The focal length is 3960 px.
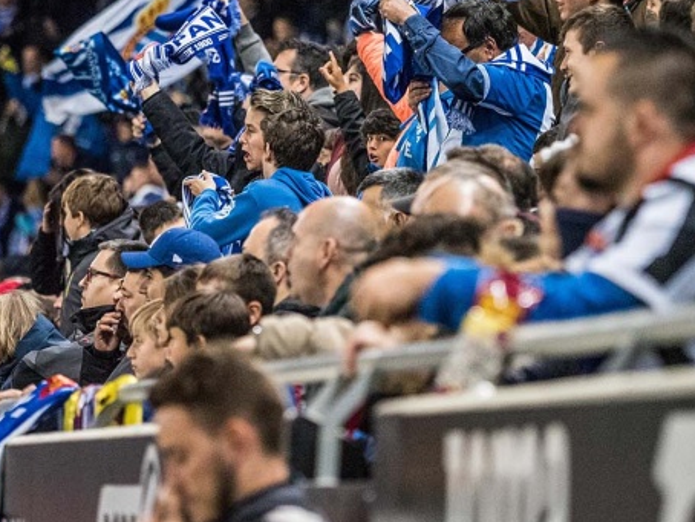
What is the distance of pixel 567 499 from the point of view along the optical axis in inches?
270

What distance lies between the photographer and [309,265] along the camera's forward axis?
11230 mm

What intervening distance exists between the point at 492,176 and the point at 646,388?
167 inches

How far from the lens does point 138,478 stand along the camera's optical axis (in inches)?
390

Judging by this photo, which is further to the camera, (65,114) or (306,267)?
(65,114)

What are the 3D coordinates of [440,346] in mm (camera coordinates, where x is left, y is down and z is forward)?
(-176, 163, 7523)

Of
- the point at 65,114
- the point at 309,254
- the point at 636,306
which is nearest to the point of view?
the point at 636,306

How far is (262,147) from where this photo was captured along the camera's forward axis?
649 inches

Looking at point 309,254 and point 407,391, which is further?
point 309,254

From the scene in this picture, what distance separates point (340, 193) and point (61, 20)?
16944 millimetres

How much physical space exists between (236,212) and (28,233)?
16.5m

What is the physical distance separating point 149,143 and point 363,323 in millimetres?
13332

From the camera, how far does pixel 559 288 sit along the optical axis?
7644 mm

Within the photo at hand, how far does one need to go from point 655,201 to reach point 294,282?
3.86m

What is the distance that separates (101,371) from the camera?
1546cm

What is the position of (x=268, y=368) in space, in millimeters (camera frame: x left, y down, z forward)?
(176, 240, 8875)

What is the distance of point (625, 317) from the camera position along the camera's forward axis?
6554 millimetres

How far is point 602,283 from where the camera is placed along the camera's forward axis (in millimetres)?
7573

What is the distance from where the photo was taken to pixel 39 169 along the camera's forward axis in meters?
32.8

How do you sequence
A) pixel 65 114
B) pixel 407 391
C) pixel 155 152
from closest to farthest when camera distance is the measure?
pixel 407 391, pixel 155 152, pixel 65 114

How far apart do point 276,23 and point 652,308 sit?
72.6 ft

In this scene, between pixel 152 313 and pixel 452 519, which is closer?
pixel 452 519

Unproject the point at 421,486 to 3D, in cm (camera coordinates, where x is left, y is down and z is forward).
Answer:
(-14, 44, 769)
